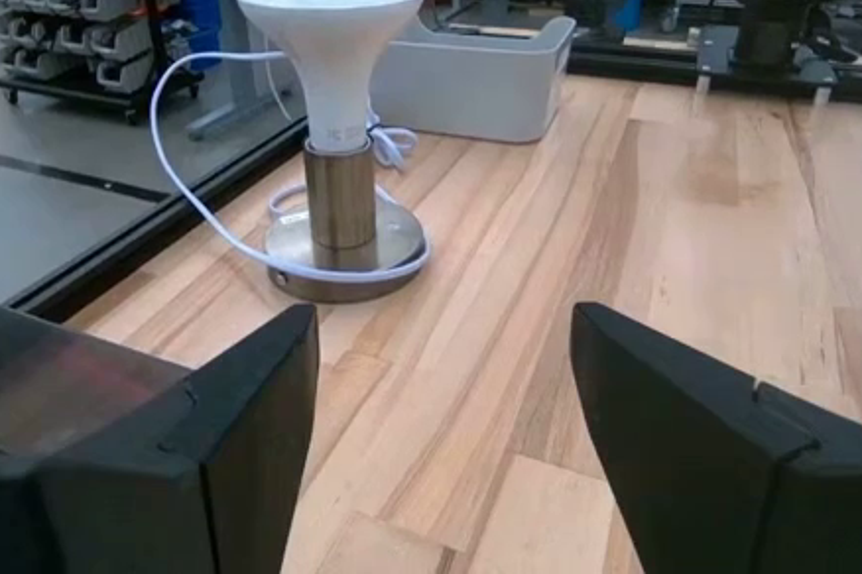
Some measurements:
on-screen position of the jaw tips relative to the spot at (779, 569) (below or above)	above
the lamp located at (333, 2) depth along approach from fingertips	21 cm
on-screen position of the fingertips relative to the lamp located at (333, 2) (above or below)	below
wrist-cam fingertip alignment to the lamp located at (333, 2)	left: 4 cm, up: 5 cm
